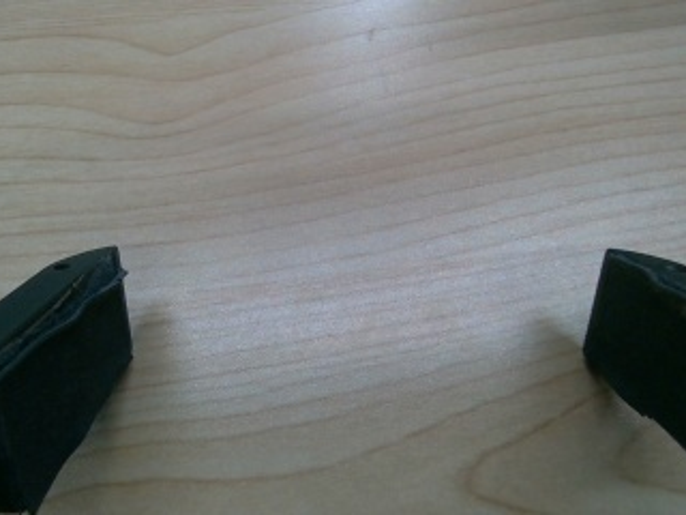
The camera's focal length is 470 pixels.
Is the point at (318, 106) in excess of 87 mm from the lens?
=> Yes.
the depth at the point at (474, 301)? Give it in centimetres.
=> 11.3 cm.
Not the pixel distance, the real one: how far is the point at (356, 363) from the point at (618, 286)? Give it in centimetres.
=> 5.2 cm.
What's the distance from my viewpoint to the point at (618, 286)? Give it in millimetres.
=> 84 mm.
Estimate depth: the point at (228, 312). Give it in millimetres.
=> 107 mm.
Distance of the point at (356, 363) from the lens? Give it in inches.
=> 4.1 in.
